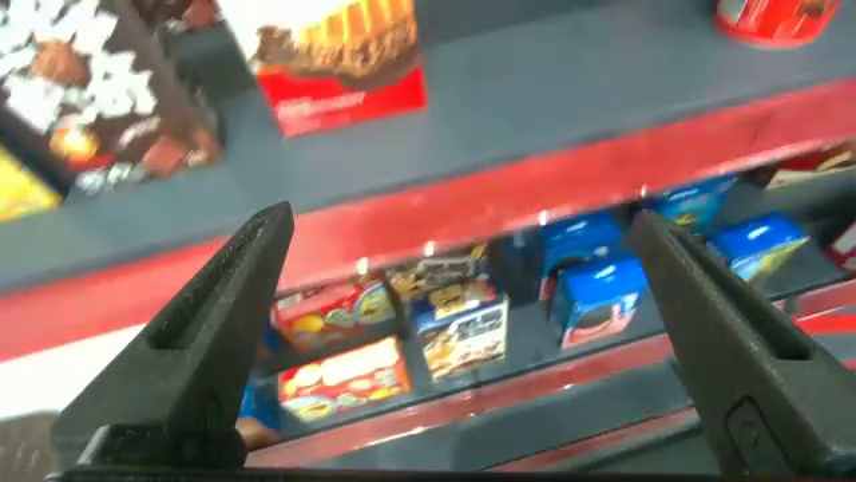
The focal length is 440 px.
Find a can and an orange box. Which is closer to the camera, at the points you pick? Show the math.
Can: at (777, 24), depth ~ 28.9 cm
Orange box: at (357, 376), depth ~ 52.2 cm
Compare the depths: 28.9 < 52.2
Closer to the camera: can
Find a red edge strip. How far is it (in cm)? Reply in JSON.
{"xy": [474, 206], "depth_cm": 26.8}
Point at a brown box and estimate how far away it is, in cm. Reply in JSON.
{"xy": [96, 98], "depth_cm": 22.9}
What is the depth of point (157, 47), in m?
0.220
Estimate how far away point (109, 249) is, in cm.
25.3
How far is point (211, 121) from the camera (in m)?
0.277
